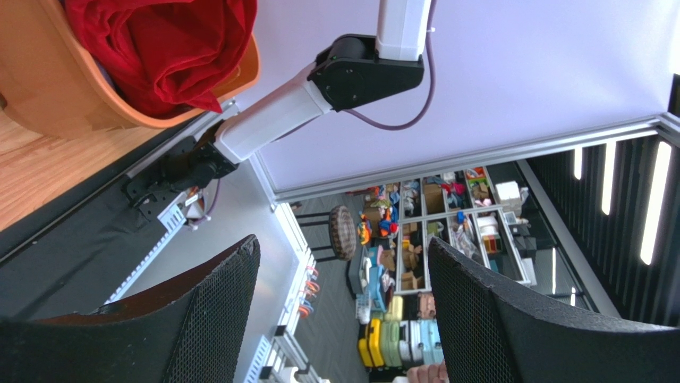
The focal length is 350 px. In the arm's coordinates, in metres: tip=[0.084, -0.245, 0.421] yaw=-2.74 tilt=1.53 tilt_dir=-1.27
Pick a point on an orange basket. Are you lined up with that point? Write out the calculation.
Orange basket: at (65, 104)
Going straight down, the gripper lands: left of the picture
Offset right in the picture ≈ 0.001 m
Offset up in the picture ≈ 0.209 m
Picture right, in the arm's axes = (cos(yaw), sin(yaw)) = (cos(-2.74), sin(-2.74)) = (-0.920, -0.391)
Picture up, in the arm's axes = (-sin(yaw), cos(yaw)) = (0.391, -0.920)
Move = offset right × picture right + offset up × picture up = 0.001 × (-0.920, -0.391) + 0.209 × (0.391, -0.920) = (0.081, -0.193) m
Goal = tip + move = (0.084, -0.245) + (0.081, -0.193) = (0.165, -0.438) m
Distance to move = √(0.081² + (-0.193)²) = 0.209 m
Lined up (within 0.02 m)? 0.209 ≥ 0.02, so no
